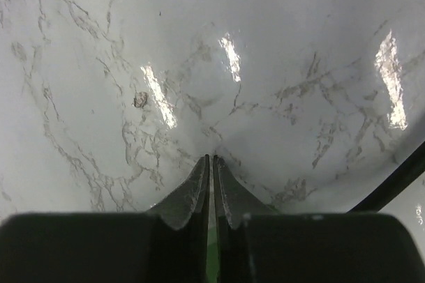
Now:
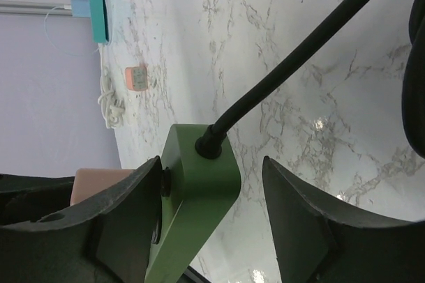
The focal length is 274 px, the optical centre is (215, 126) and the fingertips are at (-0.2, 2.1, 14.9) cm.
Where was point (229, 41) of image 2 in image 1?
[49, 48]
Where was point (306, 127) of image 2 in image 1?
[188, 159]
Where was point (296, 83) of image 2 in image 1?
[168, 115]
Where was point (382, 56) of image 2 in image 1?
[269, 94]
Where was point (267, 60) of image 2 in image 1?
[120, 81]
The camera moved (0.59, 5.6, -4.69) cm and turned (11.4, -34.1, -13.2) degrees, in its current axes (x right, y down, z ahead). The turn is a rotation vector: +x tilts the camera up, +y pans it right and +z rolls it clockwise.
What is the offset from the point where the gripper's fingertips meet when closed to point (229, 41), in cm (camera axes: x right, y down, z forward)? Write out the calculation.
In image 1: (49, 48)
Lens distortion: small
Without the rotation = (49, 48) rotated by (-11.4, 34.1, 13.2) degrees = (243, 99)
Shift in y = 99 - 41 = 58 px
Pixels from centre = 99 - 126 = -27 px
Depth = (focal length * move down - pixels from centre * move ahead) / shift = (274 * 5.6 - (-27) * (-4.69)) / 58 = (1534.4 - 126.63) / 58 = 1407.77 / 58 = 24.3 cm
Right of the camera = (x - centre x) * depth / focal length = (229 - 215) * 24.3 / 274 = 1.2 cm
Down from the camera = (y - centre y) * depth / focal length = (41 - 126) * 24.3 / 274 = -7.5 cm
From the fingertips = (right, down, depth) - fingertips = (1.2, -7.5, 24.3) - (-0.2, 2.1, 14.9) = (1.4, -9.6, 9.4) cm
Between the fingers? no
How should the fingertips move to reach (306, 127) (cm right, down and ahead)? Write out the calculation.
In image 1: (188, 159)
Lens distortion: small
Without the rotation = (188, 159) rotated by (-11.4, 34.1, 13.2) degrees = (349, 239)
Shift in y = 239 - 127 = 112 px
Pixels from centre = 239 - 126 = 113 px
Depth = (focal length * move down - pixels from centre * move ahead) / shift = (274 * 5.6 - 113 * (-4.69)) / 112 = (1534.4 - (-529.97)) / 112 = 2064.37 / 112 = 18.4 cm
Right of the camera = (x - centre x) * depth / focal length = (306 - 215) * 18.4 / 274 = 6.1 cm
Down from the camera = (y - centre y) * depth / focal length = (127 - 126) * 18.4 / 274 = 0.1 cm
From the fingertips = (right, down, depth) - fingertips = (6.1, 0.1, 18.4) - (-0.2, 2.1, 14.9) = (6.3, -2.0, 3.5) cm
Between the fingers? no
